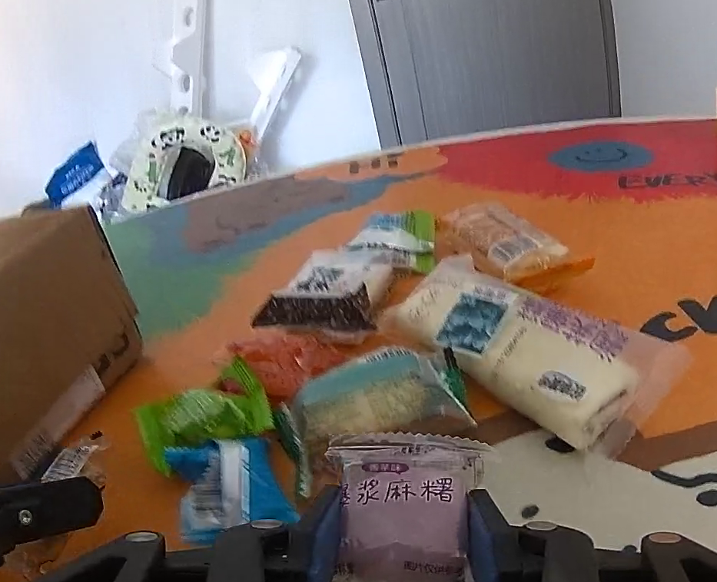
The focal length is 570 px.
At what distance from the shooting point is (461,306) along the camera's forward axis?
0.804 ft

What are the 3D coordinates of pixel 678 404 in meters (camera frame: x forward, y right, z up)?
(0.200, 0.127, -0.042)

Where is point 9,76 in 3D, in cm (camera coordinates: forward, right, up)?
(184.3, -136.7, 87.9)

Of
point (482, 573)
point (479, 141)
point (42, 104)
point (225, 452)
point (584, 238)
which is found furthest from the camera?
point (42, 104)

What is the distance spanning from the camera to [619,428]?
186 millimetres

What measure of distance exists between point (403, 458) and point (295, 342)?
13.4 centimetres

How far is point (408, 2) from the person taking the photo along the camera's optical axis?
5.657 feet

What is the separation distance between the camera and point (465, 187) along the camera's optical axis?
0.453 meters

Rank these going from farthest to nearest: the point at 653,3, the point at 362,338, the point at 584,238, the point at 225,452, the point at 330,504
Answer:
the point at 653,3 → the point at 584,238 → the point at 362,338 → the point at 225,452 → the point at 330,504

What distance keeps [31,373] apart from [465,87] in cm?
184.1

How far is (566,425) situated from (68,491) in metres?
0.161

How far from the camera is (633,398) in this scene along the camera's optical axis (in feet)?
0.609

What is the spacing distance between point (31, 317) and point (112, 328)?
5.3 centimetres

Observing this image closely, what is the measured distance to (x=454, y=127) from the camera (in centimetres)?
192.4

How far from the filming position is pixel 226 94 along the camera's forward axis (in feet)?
6.197

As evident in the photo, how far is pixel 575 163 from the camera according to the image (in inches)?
17.87

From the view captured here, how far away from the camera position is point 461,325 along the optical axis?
0.238 metres

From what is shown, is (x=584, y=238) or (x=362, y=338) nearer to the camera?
(x=362, y=338)

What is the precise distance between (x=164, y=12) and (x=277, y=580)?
206.1 cm

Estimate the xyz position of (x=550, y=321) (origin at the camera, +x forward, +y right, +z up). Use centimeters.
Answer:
(21.0, 7.3, -1.1)

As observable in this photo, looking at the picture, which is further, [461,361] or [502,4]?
[502,4]

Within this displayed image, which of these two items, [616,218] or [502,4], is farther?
[502,4]

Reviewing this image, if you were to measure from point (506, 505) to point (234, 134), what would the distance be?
5.373 ft
